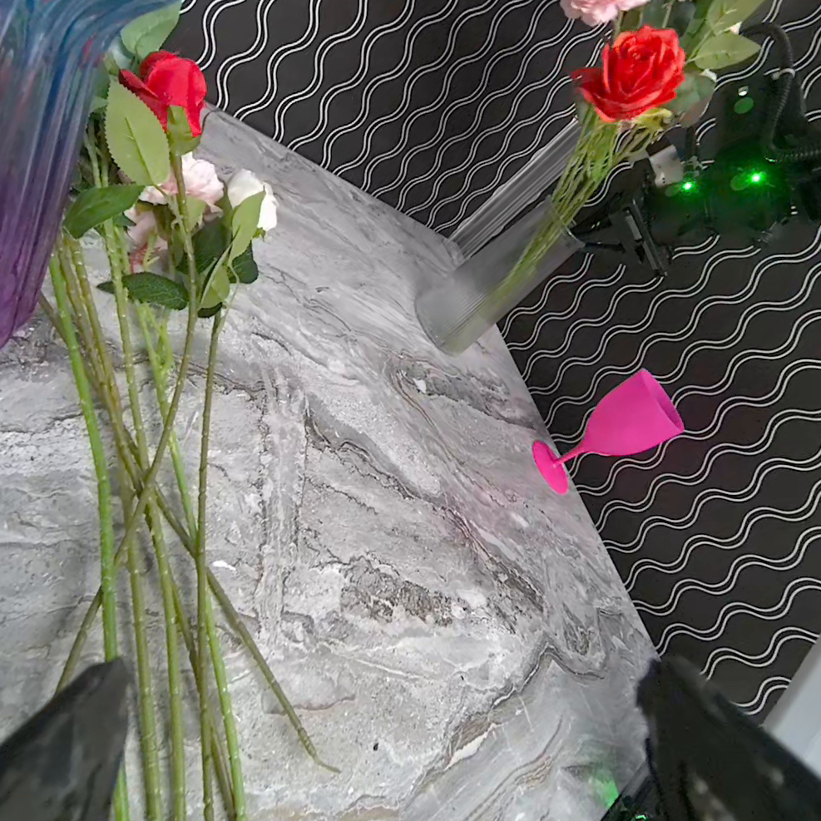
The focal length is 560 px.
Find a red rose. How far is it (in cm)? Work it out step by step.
Location: (640, 76)
Edge pixels: (614, 41), (657, 106)
Apparent size = sqrt((657 - 614)^2 + (106 - 41)^2) = 78 px
True size ≈ 5.8 cm
Distance from the camera = focal length * true size / apparent size = 560 * 5.8 / 78 = 41.6 cm
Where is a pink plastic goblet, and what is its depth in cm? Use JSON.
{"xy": [634, 420], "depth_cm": 66.9}
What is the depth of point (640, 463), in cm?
78.4
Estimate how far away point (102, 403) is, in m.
0.309
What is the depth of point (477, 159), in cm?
86.9
